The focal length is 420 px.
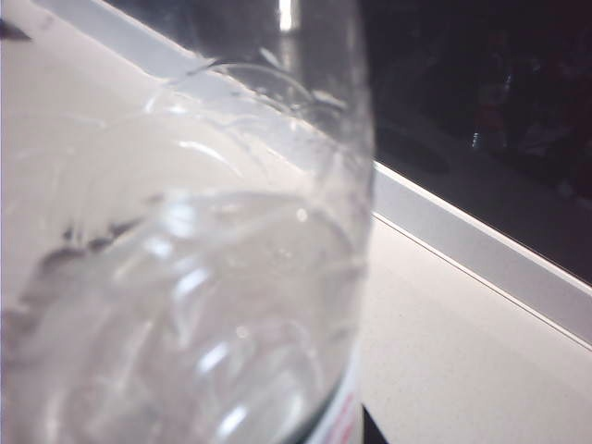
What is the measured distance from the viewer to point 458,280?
472 mm

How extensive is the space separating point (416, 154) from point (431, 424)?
12.18 inches

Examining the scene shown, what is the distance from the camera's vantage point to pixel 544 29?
1.332 feet

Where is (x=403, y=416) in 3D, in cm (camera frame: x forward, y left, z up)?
(27.4, -6.6, -12.7)

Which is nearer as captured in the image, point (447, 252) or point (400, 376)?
point (400, 376)

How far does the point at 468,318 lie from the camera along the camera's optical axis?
411mm

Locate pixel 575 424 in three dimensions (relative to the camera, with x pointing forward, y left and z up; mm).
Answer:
(344, -225, -167)

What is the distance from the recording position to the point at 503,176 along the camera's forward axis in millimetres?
466

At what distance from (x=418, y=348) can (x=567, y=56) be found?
31.4cm

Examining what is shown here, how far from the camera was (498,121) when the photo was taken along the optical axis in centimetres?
45.1

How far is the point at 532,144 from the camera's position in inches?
17.51

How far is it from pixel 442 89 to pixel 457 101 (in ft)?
0.068

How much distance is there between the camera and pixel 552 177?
447 mm

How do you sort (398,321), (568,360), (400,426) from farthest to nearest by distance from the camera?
(568,360) > (398,321) > (400,426)

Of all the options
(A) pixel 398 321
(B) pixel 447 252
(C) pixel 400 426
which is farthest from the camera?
(B) pixel 447 252

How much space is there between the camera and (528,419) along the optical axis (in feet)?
1.061

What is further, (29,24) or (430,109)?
(29,24)

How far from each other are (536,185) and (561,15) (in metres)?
0.167

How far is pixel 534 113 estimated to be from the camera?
43.5 cm

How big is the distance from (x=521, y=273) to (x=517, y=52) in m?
0.234

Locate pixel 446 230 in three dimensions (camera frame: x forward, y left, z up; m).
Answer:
(0.491, -0.169, -0.012)

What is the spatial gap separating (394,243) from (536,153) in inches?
6.89

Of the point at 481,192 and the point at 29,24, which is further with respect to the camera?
the point at 29,24
